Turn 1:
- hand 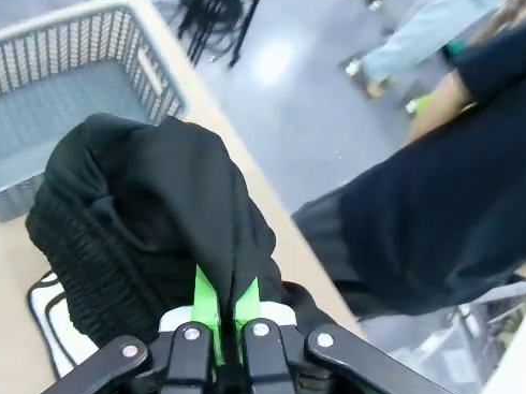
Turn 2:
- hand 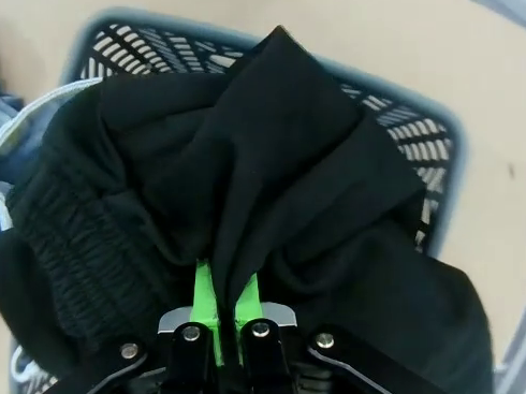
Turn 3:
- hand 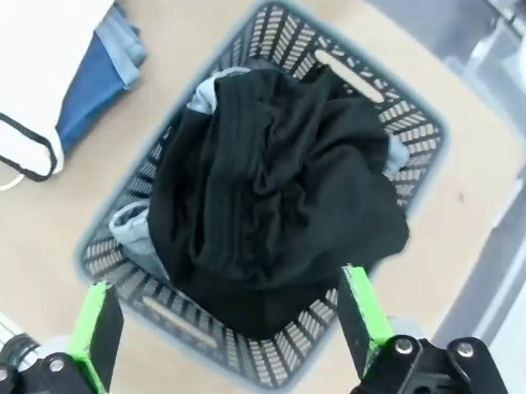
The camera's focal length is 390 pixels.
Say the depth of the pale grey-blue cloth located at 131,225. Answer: Approximately 31.9 centimetres.
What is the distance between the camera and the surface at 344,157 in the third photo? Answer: Approximately 31.9 centimetres.
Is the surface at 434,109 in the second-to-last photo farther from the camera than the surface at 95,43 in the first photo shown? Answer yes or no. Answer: No.
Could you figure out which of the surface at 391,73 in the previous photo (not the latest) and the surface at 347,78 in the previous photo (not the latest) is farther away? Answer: The surface at 391,73 in the previous photo (not the latest).
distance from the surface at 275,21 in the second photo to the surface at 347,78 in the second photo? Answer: Approximately 14.7 centimetres.
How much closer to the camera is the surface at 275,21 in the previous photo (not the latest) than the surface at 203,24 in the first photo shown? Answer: 131.1 centimetres.
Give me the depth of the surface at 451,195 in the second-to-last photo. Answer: Approximately 19.0 centimetres.
